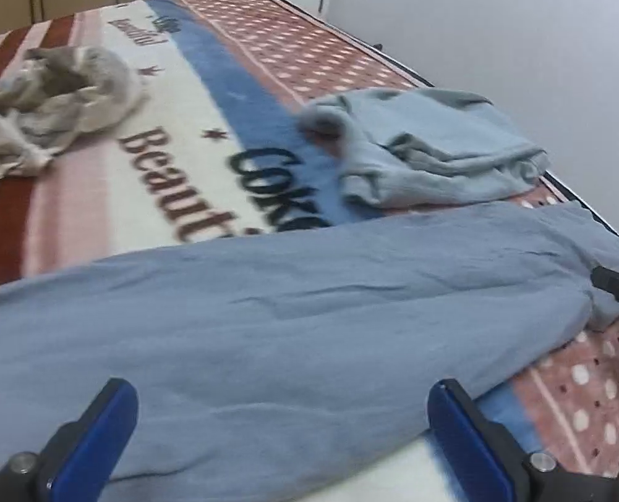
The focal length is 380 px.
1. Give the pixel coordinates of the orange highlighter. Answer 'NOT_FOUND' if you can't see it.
NOT_FOUND
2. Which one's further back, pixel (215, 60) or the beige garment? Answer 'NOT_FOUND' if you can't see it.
pixel (215, 60)
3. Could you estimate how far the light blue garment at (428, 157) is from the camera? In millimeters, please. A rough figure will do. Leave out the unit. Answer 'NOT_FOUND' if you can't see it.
330
